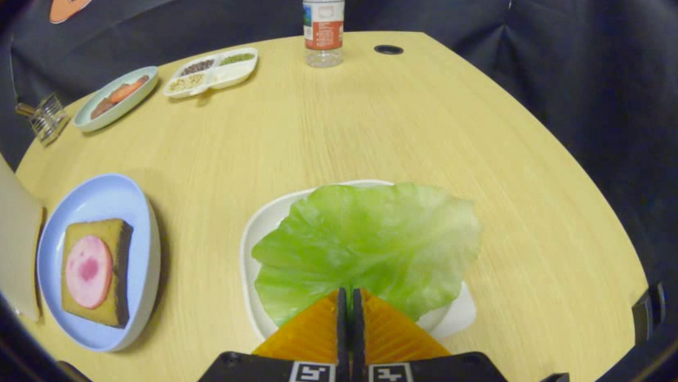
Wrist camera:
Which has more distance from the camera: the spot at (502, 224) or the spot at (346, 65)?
The spot at (346, 65)
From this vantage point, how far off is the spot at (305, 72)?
About 38.1 centimeters
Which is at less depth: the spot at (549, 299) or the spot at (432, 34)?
The spot at (549, 299)
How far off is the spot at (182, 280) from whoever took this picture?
About 17.2 centimeters
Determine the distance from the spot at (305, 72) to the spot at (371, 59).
About 12.6 centimeters
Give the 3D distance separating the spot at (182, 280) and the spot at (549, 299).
About 29.9 centimeters
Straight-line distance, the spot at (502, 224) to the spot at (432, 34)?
About 77.6 centimeters
